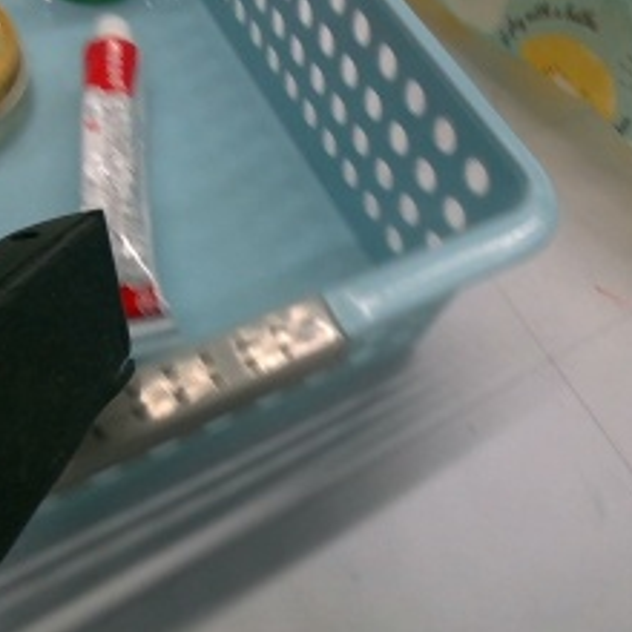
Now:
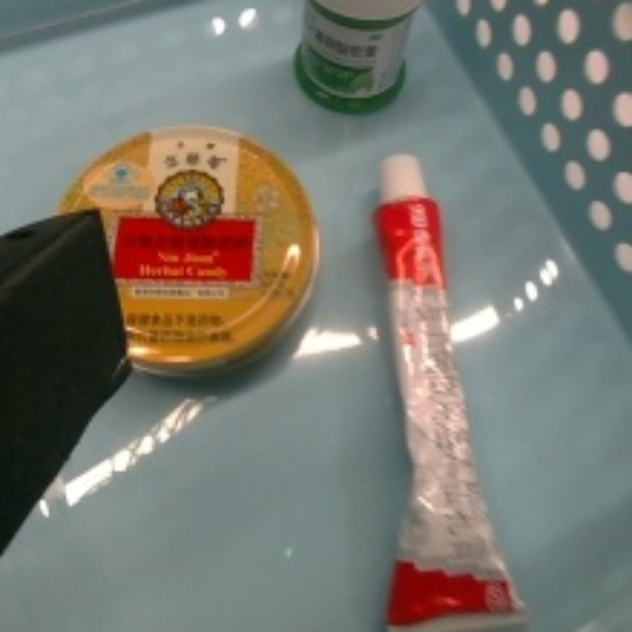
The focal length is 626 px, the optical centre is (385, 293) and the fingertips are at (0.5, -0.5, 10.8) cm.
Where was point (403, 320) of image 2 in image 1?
[89, 112]
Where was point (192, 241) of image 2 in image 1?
out of view
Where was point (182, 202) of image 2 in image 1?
out of view
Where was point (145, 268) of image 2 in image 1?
out of view
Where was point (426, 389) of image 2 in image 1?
[104, 157]
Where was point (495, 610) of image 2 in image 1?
[145, 312]
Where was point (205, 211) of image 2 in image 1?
out of view
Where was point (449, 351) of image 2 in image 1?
[128, 137]
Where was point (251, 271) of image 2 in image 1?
out of view
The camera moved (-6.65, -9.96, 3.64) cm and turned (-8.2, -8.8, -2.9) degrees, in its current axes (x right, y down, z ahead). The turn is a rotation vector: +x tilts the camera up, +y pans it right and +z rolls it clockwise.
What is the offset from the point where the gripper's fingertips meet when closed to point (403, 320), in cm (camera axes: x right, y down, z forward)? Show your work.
Same point in image 1: (89, 112)
Lens distortion: small
With the camera's turn undone = (89, 112) rotated by (8.2, 8.8, 2.9) degrees = (199, 11)
Shift in y = 11 - 320 = -309 px
Pixels from centre = 11 - 293 = -282 px
Depth = (focal length * move down - pixels from centre * move ahead) / shift = (626 * (-9.96) - (-282) * 3.64) / (-309) = (-6234.96 - (-1026.48)) / (-309) = -5208.48 / (-309) = 16.9 cm
Right of the camera = (x - centre x) * depth / focal length = (403 - 385) * 16.9 / 626 = 0.5 cm
Down from the camera = (y - centre y) * depth / focal length = (320 - 293) * 16.9 / 626 = 0.7 cm
From the fingertips = (right, down, depth) - fingertips = (0.5, 0.7, 16.9) - (0.5, -0.5, 10.8) = (0.0, 1.2, 6.1) cm
Between the fingers? no
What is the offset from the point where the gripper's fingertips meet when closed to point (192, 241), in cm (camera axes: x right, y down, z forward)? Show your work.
Same point in image 1: out of view, so can't triangulate
Depth: about 16.6 cm
Right of the camera = (x - centre x) * depth / focal length = (192 - 385) * 16.6 / 626 = -5.1 cm
Down from the camera = (y - centre y) * depth / focal length = (241 - 293) * 16.6 / 626 = -1.4 cm
From the fingertips = (right, down, depth) - fingertips = (-5.1, -1.4, 16.6) - (0.5, -0.5, 10.8) = (-5.6, -0.9, 5.8) cm
Between the fingers? no
